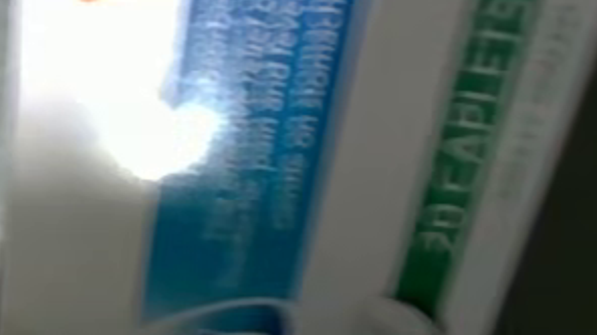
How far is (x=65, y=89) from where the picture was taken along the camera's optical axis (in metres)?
0.048

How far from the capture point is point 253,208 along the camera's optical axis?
5.2cm

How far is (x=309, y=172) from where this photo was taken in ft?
0.168

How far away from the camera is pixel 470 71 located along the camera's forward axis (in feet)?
0.166

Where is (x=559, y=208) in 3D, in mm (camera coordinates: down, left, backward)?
(5, -31, -87)

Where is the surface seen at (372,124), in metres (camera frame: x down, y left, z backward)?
(-0.003, -0.005, -0.051)

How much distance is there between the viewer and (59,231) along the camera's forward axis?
0.052 meters

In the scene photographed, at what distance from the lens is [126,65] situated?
0.048 m

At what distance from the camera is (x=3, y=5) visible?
71mm

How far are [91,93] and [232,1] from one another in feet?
0.042

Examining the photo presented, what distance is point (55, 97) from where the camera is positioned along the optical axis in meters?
0.048

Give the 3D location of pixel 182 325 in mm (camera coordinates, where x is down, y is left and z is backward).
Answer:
(14, 10, -55)

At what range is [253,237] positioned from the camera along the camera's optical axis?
0.173 feet

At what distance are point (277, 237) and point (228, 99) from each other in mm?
12

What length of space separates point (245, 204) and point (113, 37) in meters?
0.016

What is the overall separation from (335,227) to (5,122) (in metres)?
0.046
